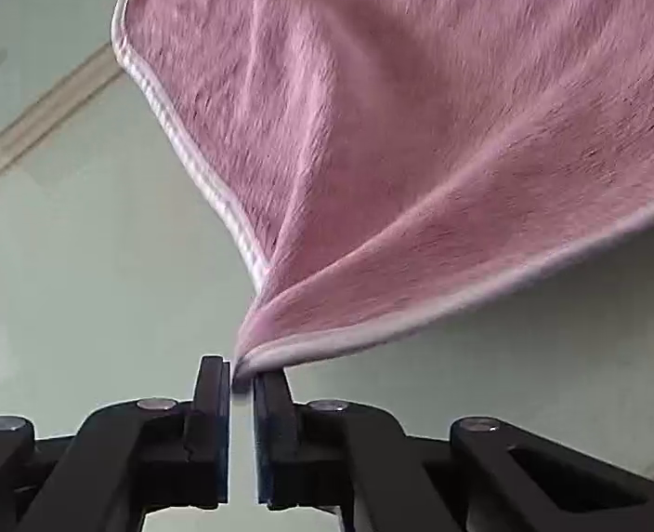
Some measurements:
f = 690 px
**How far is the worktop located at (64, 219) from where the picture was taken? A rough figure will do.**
34 centimeters.

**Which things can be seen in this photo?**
A pink cloth with a pale trim, a black two-fingered gripper and a pale greenish surface with a beige strip across it are in view.

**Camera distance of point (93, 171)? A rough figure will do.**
35 centimeters.

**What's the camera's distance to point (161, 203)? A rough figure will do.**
31 centimeters.

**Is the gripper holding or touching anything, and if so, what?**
The gripper seems to be pinching or touching the corner of a pink cloth with a pale edge.

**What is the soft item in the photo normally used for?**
It looks like a towel or cloth, which is normally used for drying or wiping things.

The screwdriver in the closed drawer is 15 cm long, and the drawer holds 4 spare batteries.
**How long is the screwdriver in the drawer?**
15 cm

